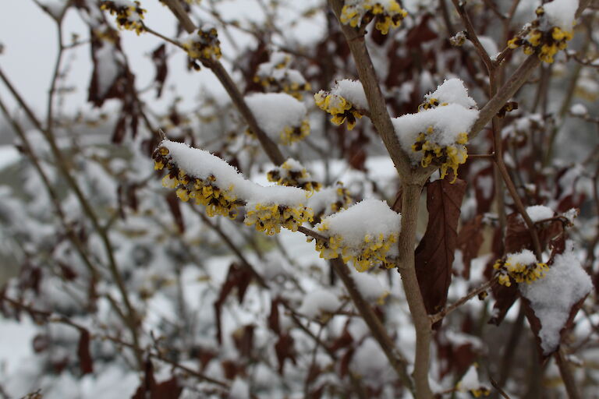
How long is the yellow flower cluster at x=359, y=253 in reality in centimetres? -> 4.6 centimeters
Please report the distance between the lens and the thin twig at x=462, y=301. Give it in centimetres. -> 34.7 centimeters
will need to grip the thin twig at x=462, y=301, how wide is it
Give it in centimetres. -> 0.4 centimeters
